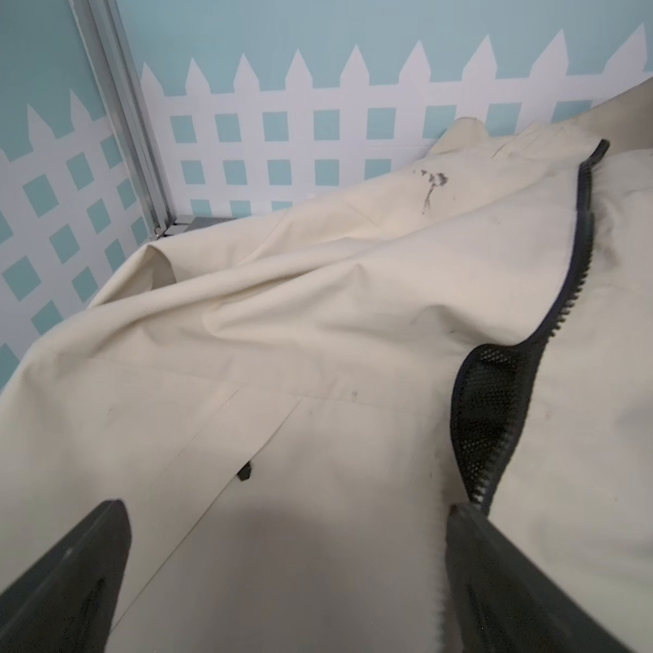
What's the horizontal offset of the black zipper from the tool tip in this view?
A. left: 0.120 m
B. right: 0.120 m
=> B.
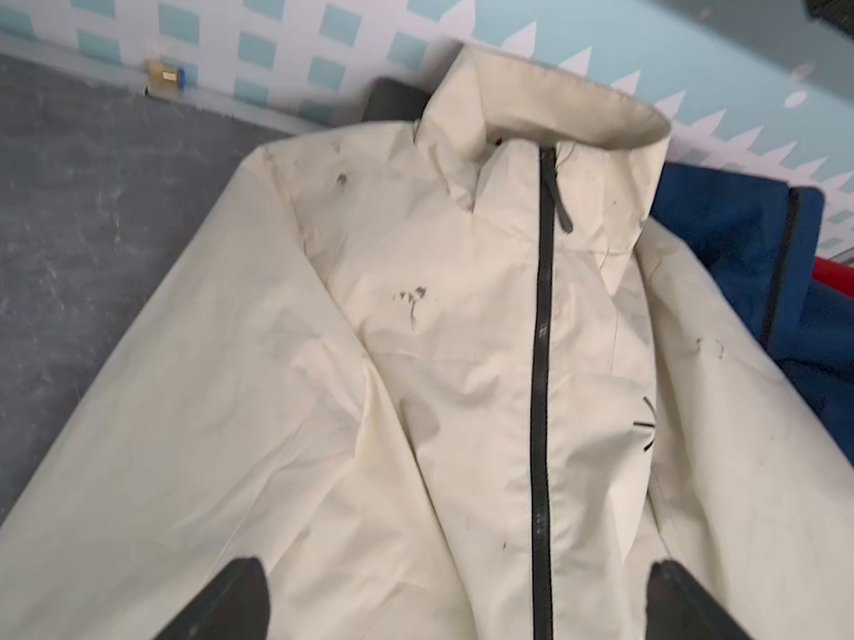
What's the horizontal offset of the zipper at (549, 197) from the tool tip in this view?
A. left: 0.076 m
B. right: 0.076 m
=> B.
